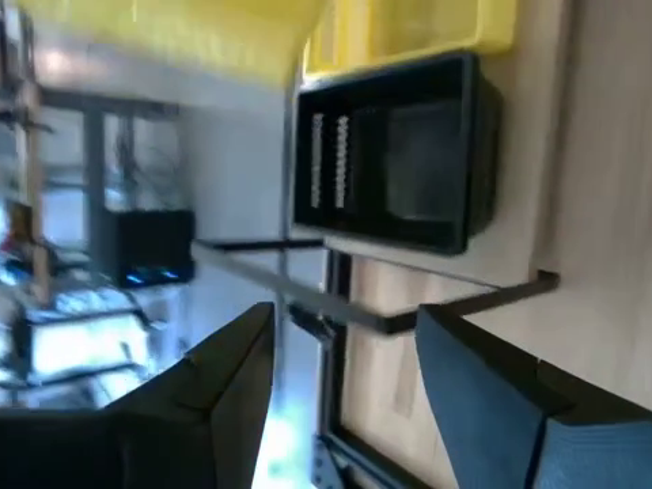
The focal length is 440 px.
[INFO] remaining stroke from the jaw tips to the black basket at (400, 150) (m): 0.260
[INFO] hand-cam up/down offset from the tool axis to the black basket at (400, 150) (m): up 0.009
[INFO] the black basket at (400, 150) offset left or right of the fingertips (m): right 0.057
